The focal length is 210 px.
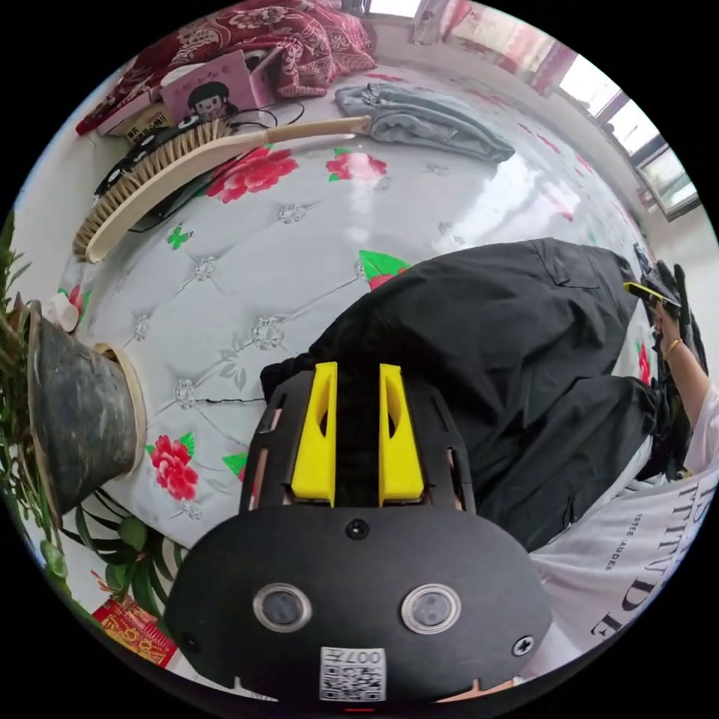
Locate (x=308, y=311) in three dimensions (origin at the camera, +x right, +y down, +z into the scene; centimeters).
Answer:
(-4.7, -4.7, 18.4)

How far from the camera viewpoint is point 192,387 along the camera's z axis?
17.1 centimetres

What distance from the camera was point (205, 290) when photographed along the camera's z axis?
17.8cm

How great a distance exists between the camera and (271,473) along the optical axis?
0.063 metres

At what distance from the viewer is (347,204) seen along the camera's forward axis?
197 millimetres

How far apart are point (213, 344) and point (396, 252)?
20.5 centimetres

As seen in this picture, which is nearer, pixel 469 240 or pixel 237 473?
pixel 237 473

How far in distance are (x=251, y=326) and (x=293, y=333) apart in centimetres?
4.3

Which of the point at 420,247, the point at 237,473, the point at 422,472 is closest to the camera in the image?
the point at 422,472

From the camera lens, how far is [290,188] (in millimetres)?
194

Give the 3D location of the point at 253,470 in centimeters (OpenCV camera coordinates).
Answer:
(-3.8, 3.8, 6.4)

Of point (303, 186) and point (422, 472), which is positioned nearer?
point (422, 472)

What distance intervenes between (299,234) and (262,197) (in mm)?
87

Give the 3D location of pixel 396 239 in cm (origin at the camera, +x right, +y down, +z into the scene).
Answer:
(3.7, -13.1, 19.6)

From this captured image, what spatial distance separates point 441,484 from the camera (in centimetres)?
6.1

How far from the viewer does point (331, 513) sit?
0.161 feet

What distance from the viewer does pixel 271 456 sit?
0.225 ft

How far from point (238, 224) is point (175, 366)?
0.173 meters

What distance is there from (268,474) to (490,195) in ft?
1.338

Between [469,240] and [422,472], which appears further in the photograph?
[469,240]

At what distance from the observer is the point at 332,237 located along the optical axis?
19.1 cm

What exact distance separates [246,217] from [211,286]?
0.301 ft

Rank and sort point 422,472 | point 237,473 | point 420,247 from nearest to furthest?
point 422,472
point 237,473
point 420,247
